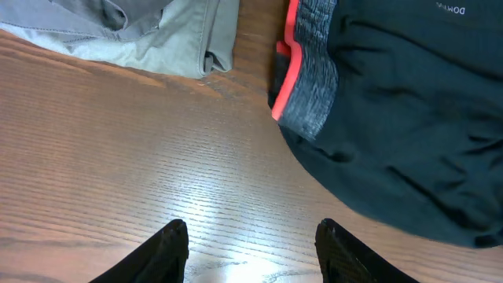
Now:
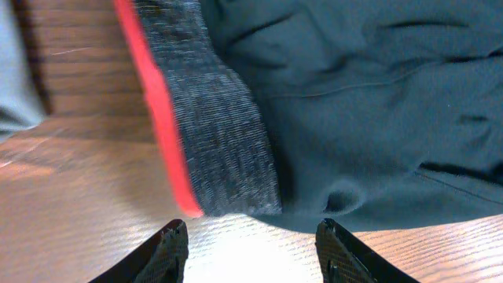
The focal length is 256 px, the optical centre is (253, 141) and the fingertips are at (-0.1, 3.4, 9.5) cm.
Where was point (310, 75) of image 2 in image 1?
[374, 87]
